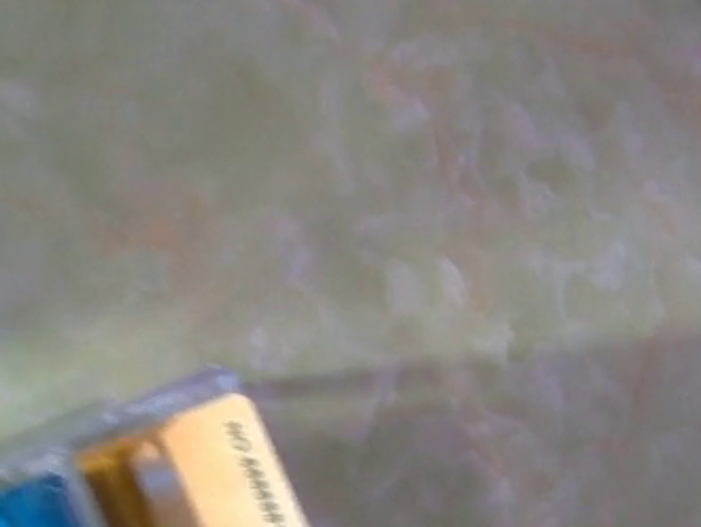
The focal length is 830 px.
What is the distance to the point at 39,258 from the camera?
0.205 meters

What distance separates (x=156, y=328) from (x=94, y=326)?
1.5 centimetres

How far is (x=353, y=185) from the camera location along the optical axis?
23.0 centimetres

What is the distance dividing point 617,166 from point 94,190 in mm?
151

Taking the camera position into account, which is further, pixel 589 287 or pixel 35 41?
pixel 589 287

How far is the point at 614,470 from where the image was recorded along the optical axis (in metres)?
0.239

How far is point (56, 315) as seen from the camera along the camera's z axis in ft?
0.671

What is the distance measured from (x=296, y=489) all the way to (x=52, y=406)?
0.066 meters

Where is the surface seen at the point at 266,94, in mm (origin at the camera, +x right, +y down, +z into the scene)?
(-23, -45, 227)

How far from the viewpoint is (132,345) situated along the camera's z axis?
20.8 cm

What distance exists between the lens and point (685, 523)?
0.243 metres

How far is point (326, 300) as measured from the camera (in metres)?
0.223

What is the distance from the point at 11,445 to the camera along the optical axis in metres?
0.198

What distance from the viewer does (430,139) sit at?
0.237 meters

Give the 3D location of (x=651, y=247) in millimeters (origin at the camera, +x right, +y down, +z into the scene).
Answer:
(90, -4, 252)

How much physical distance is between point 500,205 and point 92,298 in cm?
11.6

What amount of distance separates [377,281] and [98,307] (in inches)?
2.91

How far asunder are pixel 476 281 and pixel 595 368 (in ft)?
0.146

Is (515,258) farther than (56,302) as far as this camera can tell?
Yes

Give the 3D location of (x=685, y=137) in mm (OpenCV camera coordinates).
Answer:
(103, -38, 260)

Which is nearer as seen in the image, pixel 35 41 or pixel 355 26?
pixel 35 41
